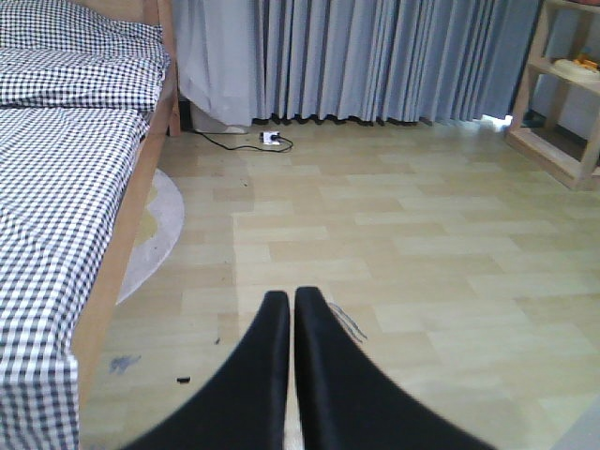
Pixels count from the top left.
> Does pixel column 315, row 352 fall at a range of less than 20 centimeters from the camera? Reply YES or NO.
YES
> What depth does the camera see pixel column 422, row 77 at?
268.8 centimeters
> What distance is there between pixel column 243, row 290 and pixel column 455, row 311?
65.2 centimeters
